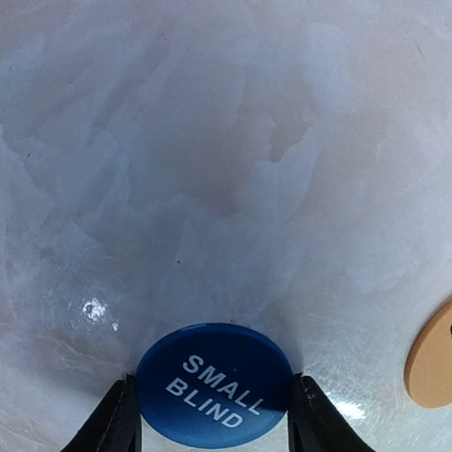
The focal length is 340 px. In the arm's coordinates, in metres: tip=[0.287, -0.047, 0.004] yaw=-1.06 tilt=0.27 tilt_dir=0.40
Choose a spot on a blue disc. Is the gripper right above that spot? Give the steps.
Blue disc: pixel (212, 383)
Going straight down, the gripper lands at: (212, 395)
Error right in the picture ~ 0.000 m
Error up in the picture ~ 0.007 m
Picture right, in the arm's axes = (cos(yaw), sin(yaw)) = (cos(-1.06), sin(-1.06)) = (0.489, -0.872)
Picture up, in the arm's axes = (-sin(yaw), cos(yaw)) = (0.872, 0.489)
Move = error right * picture right + error up * picture up = 0.000 * (0.489, -0.872) + 0.007 * (0.872, 0.489) = (0.006, 0.003) m
Goal = tip + move = (0.287, -0.047) + (0.006, 0.003) = (0.293, -0.044) m
Length of the move = sqrt(0.006**2 + 0.003**2) = 0.007 m
Lined up (within 0.02 m)? 0.007 < 0.02, so yes
